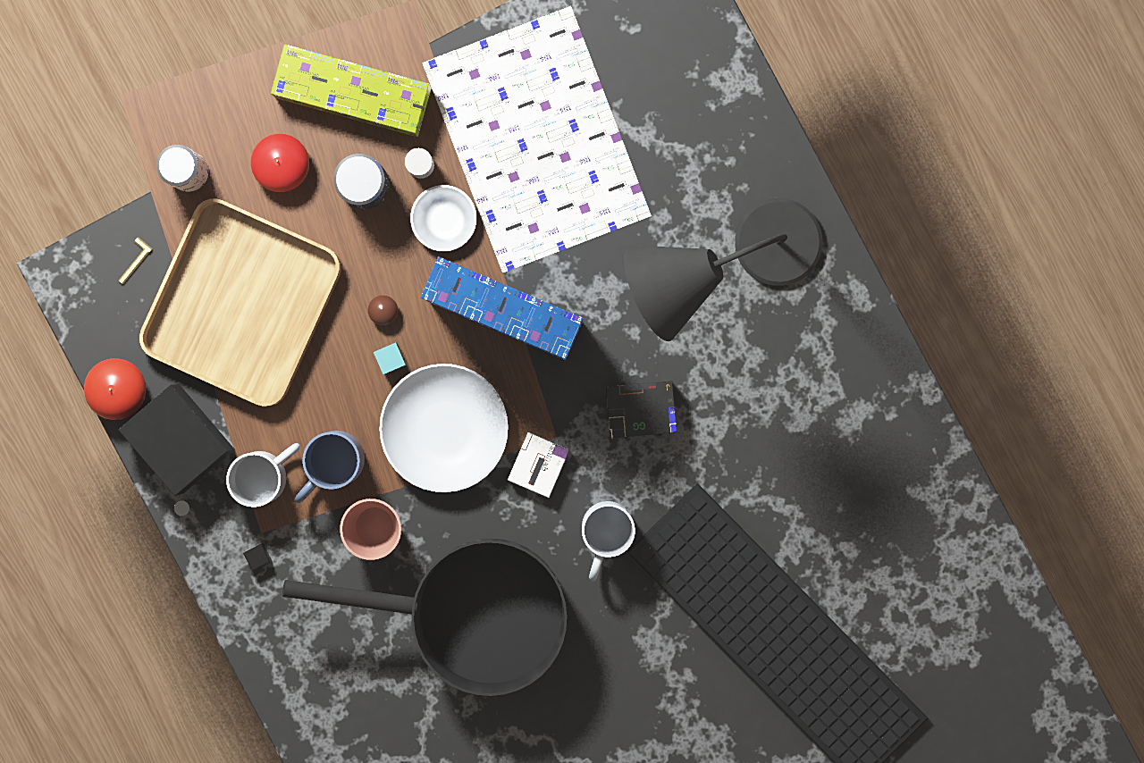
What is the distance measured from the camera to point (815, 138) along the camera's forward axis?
4995mm

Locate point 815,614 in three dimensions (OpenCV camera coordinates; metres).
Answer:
(0.320, 0.306, 4.339)

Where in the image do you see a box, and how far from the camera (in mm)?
(501, 308), 4086 mm

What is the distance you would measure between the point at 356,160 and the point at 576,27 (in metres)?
0.36

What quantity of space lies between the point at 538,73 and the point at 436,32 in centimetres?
67.2

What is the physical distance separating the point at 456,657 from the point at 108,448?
2.906 feet

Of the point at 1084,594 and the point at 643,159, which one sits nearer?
the point at 643,159

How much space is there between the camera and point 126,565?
16.391 ft

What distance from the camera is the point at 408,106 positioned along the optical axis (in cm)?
428.5

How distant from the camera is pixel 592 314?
435.5cm

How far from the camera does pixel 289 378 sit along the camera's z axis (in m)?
4.32

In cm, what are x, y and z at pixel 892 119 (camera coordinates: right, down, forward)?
(48.5, -39.7, 499.5)

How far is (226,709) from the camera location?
499.6cm

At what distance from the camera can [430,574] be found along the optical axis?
433.7cm

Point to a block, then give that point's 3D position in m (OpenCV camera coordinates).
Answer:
(390,358), at (-0.238, -0.030, 4.323)

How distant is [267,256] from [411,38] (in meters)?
0.34

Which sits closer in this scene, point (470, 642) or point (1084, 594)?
point (470, 642)

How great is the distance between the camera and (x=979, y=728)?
435.6 cm

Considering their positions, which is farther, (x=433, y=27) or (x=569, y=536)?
(x=433, y=27)
